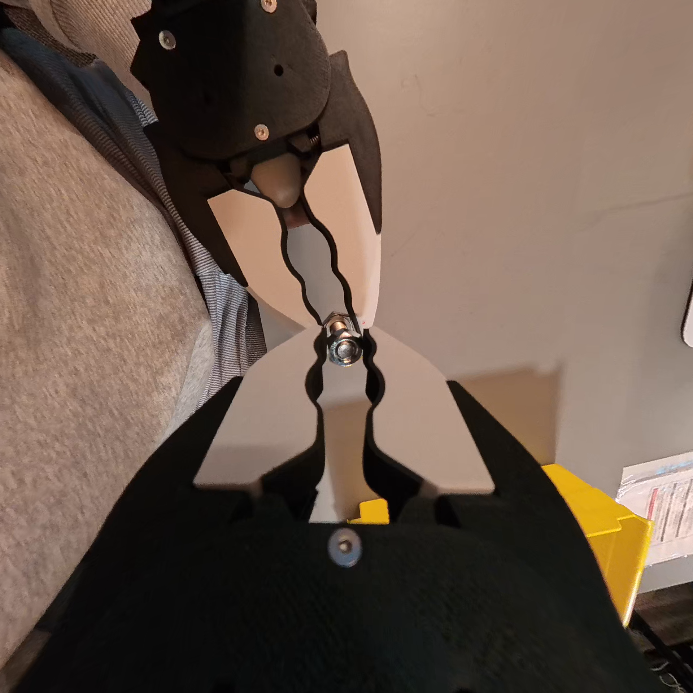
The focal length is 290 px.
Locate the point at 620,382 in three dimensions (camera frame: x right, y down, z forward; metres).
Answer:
(0.338, 0.044, 0.359)

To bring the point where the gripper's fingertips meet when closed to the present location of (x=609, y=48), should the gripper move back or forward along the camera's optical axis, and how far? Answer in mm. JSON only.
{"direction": "forward", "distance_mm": 104}

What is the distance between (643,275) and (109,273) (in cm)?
52.1

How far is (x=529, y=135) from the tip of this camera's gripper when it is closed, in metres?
0.273

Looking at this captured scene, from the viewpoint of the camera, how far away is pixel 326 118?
0.125 m

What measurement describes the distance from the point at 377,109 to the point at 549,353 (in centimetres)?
30.6

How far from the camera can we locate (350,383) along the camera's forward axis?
0.315 m

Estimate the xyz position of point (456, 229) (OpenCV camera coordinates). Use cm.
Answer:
(10.5, -11.3, 28.0)

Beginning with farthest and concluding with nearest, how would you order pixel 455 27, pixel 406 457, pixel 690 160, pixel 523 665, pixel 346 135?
pixel 690 160 > pixel 455 27 > pixel 346 135 > pixel 406 457 > pixel 523 665

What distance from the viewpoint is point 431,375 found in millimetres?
98

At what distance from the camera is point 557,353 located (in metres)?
0.336

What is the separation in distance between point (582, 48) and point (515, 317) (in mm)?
232

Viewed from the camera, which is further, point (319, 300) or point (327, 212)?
point (319, 300)

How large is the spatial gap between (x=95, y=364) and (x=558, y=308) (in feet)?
1.417

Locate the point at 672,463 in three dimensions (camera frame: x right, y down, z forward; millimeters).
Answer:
(463, 167, 412)

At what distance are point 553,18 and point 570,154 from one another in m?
0.103

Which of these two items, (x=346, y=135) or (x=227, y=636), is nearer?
(x=227, y=636)

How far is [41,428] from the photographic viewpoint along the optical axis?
0.178 meters

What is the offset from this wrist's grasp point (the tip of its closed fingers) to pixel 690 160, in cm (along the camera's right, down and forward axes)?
(34.0, -17.6, 14.1)

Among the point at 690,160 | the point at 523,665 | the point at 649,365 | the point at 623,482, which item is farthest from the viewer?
the point at 623,482

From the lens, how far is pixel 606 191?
0.939ft

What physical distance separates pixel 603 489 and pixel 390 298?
423 mm

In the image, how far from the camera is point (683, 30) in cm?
25.2

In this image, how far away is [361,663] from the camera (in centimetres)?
3.9

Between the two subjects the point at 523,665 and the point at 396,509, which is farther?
the point at 396,509

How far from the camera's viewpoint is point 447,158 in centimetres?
26.0

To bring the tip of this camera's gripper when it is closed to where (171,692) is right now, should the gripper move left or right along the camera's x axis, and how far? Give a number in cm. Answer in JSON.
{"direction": "left", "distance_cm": 2.2}
